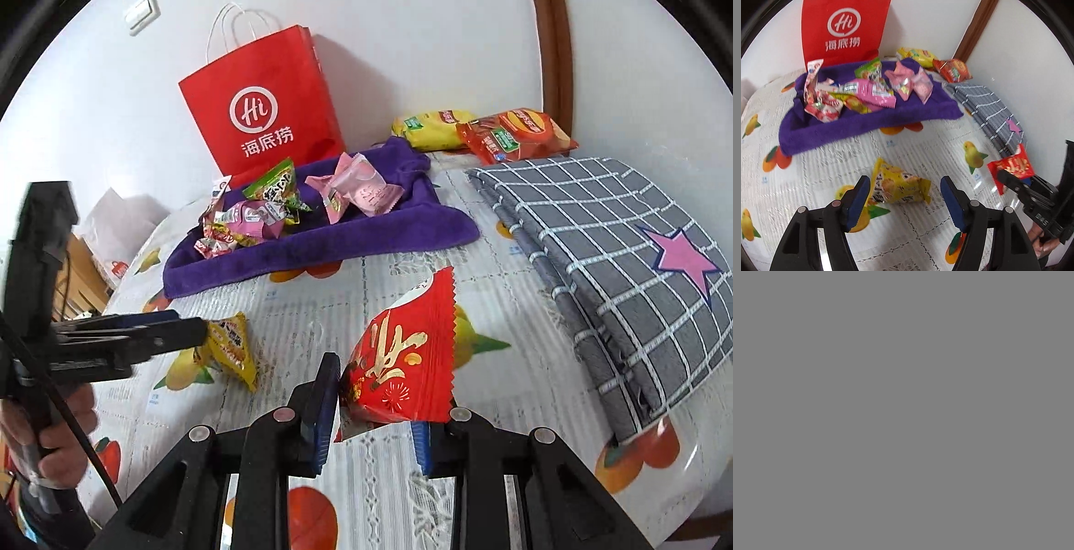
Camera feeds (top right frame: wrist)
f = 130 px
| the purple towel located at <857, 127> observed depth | 0.188 m |
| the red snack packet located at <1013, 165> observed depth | 0.133 m |
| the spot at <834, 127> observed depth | 0.166 m |
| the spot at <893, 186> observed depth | 0.136 m |
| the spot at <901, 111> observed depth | 0.209 m |
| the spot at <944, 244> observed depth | 0.137 m |
